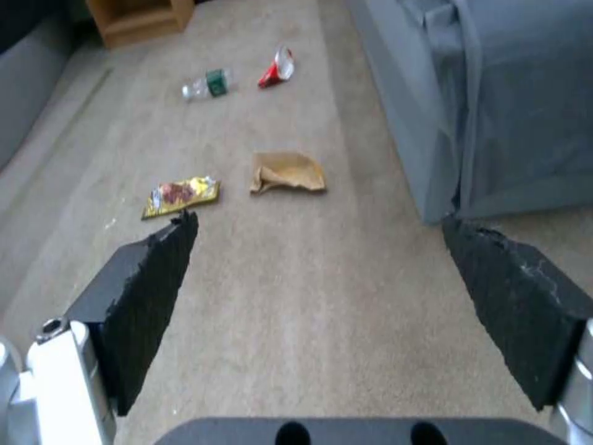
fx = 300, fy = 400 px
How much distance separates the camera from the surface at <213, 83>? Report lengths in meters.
1.009m or so.
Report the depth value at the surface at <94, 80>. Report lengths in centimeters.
The surface at <94, 80> sits about 130.7cm away.
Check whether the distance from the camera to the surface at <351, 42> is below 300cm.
Yep
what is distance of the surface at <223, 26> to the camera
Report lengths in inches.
56.1in, roughly.
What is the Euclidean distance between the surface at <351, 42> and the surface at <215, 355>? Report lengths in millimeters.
I get 961mm.
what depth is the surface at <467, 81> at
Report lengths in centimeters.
I'd say 37.3cm.
